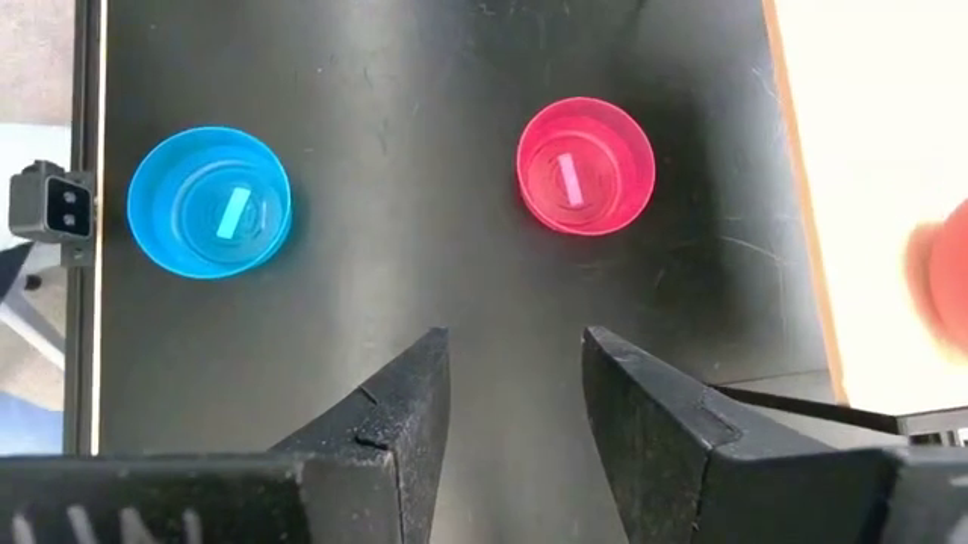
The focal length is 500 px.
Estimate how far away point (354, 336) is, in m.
0.413
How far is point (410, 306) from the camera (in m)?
0.421
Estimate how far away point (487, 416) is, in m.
0.415
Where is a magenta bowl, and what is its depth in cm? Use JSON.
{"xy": [584, 166], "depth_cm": 45.2}
